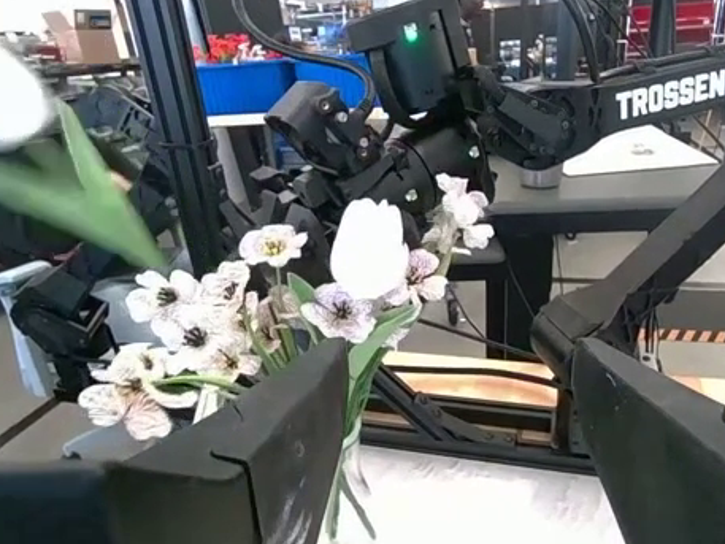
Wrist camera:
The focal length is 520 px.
viewer distance to the surface at (357, 243) (meters): 0.243
distance between the surface at (183, 45) and the surface at (657, 102) (meters): 0.379
Euclidean distance the surface at (714, 498) to the surface at (640, 116) (meters): 0.354
depth diff the surface at (670, 194) - the surface at (470, 164) (meters): 0.414
distance the surface at (670, 194) to the surface at (470, 164) (meters): 0.583
range offset the surface at (183, 45) behind the surface at (714, 498) (meters): 0.385
the surface at (640, 116) distance to camera (meters): 0.344
depth to the surface at (657, 102) (meters): 0.343
